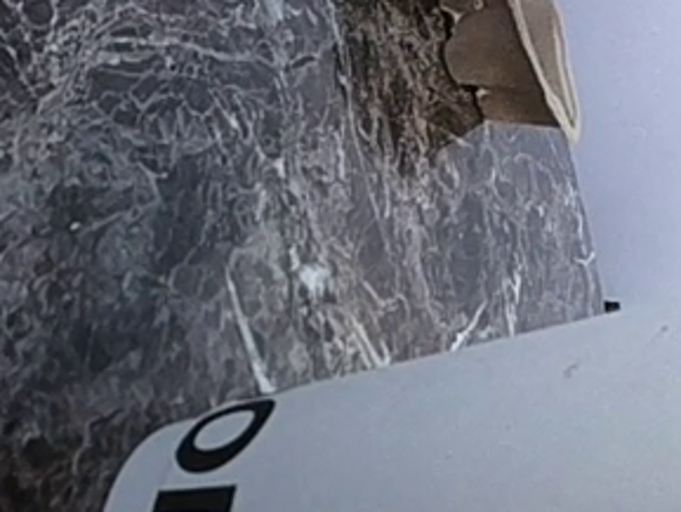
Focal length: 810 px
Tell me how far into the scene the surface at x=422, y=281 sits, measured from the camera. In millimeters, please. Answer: 286 mm
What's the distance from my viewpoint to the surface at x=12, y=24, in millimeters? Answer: 138 mm
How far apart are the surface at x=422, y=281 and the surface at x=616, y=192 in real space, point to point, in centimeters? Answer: 45.9 cm
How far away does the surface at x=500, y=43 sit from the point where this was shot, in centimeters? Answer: 34.2 cm
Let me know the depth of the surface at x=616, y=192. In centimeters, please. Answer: 68.7 cm
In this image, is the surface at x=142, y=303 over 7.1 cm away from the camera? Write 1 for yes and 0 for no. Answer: 1
